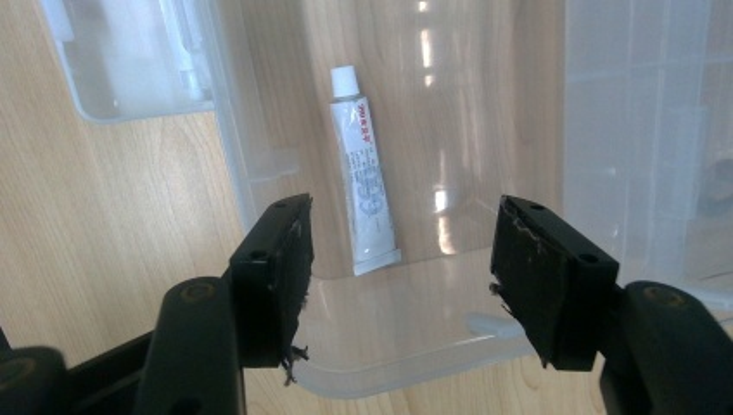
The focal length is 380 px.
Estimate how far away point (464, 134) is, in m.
0.248
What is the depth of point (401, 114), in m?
0.237
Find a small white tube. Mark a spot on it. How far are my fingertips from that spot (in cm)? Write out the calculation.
Where the fingertips would meet: at (395, 229), depth ≈ 11.2 cm
Small white tube: at (376, 251), depth ≈ 25.8 cm
Ahead = object depth − fingertip depth = 25.8 − 11.2 = 14.6 cm
Right of the fingertips ≈ -0.2 cm
Down from the fingertips ≈ 2.4 cm
Distance = √(ahead² + right² + down²) = √(14.6² + (-0.2)² + 2.4²) = 14.8 cm
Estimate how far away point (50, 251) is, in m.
0.220
